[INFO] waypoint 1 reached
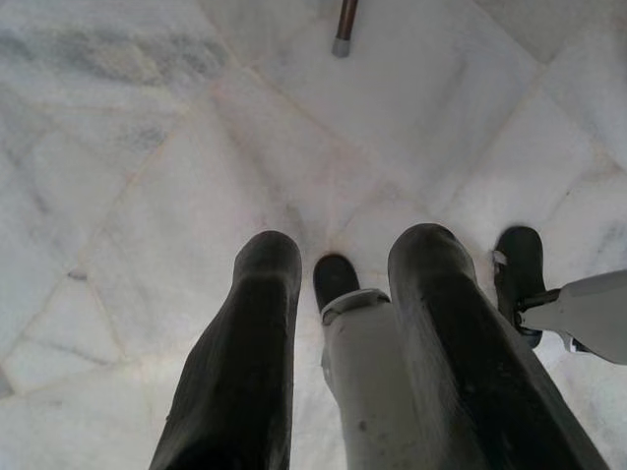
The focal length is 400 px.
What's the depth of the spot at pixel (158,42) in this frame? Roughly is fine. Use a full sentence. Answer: The spot at pixel (158,42) lies at roughly 58 centimetres from the camera.
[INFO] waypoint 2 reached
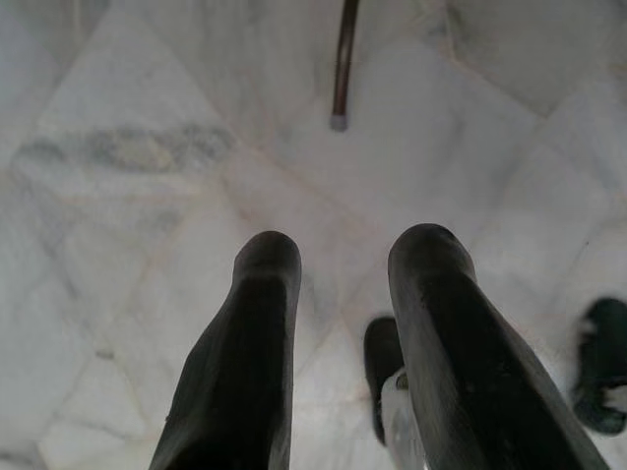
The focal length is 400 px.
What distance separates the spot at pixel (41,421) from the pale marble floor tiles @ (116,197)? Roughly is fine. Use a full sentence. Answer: The estimated distance from the pale marble floor tiles @ (116,197) to the spot at pixel (41,421) is 39 centimetres.
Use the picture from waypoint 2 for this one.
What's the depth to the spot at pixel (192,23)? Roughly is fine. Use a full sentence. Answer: Measured from the camera, the spot at pixel (192,23) is 64 centimetres away.
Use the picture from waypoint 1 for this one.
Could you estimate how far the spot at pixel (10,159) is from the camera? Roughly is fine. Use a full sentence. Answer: Along the camera's viewing axis, the spot at pixel (10,159) is 60 centimetres out.
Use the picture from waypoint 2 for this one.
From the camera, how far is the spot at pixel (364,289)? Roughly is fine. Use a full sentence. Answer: From where the picture was taken, the spot at pixel (364,289) is about 60 centimetres away.
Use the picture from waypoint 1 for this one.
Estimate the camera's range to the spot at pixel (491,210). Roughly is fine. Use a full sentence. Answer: Along the camera's viewing axis, the spot at pixel (491,210) is 60 centimetres out.
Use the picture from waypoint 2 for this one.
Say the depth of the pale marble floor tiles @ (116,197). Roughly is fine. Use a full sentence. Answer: The depth of the pale marble floor tiles @ (116,197) is 65 centimetres.
